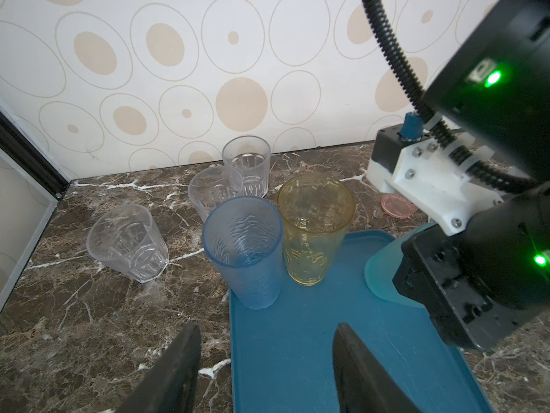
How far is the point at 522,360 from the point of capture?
28.8 centimetres

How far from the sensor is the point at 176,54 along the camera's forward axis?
0.39m

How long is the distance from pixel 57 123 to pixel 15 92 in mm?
65

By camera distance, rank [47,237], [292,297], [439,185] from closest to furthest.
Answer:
[439,185]
[292,297]
[47,237]

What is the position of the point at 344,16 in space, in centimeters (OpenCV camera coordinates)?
(11.5, -29.6, 39.1)

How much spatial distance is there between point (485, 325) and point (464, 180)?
0.272 feet

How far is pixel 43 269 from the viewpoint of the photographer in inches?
14.41

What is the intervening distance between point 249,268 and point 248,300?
0.320 ft

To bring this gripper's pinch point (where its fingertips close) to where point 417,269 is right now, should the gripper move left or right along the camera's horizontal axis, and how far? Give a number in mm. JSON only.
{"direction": "right", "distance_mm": 96}

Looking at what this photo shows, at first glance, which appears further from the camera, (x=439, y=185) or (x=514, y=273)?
(x=439, y=185)

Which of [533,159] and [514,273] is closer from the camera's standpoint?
[533,159]

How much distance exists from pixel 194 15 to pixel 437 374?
0.56 meters

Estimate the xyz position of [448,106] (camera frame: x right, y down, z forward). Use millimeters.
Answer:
(72, -39, 100)

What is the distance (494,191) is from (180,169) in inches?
19.49

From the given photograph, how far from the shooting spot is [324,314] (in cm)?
31.4

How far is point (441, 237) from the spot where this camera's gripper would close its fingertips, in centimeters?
13.2

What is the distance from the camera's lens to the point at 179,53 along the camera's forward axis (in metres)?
0.39

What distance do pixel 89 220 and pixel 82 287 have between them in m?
0.13

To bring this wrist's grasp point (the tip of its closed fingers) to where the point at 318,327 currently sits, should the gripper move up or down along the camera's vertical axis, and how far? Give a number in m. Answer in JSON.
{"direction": "down", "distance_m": 0.097}

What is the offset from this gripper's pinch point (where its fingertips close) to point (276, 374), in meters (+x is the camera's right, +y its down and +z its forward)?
(0.006, 0.136, 0.182)

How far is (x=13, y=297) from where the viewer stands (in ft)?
1.11

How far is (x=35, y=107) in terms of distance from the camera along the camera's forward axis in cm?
40.1

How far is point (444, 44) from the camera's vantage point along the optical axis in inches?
17.83

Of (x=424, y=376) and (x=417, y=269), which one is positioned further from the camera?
(x=424, y=376)

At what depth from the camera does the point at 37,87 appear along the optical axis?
381 mm

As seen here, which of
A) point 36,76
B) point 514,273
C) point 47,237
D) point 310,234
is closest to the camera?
point 514,273

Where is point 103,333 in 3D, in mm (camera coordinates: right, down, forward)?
(-236, 164, 309)
